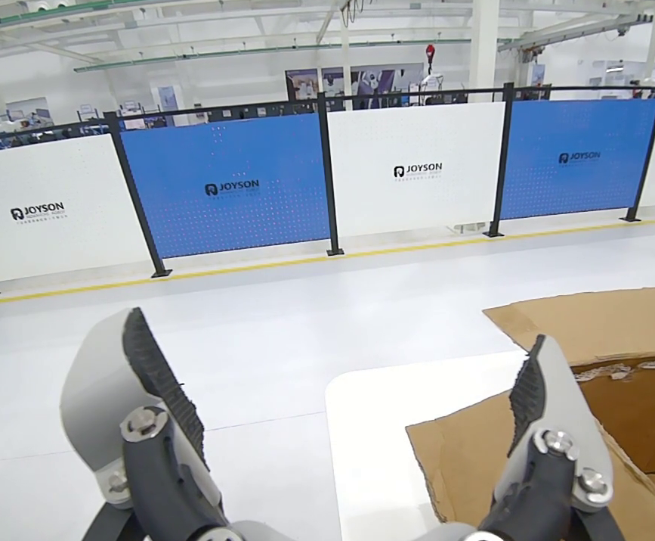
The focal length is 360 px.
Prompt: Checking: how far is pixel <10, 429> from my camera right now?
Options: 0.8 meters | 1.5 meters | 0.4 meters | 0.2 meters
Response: 1.5 meters

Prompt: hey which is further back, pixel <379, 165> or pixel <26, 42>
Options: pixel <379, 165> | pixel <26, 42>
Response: pixel <26, 42>

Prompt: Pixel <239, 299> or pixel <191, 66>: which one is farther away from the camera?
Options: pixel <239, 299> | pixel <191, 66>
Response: pixel <191, 66>

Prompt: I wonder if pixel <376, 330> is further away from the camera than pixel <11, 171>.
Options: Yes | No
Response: No

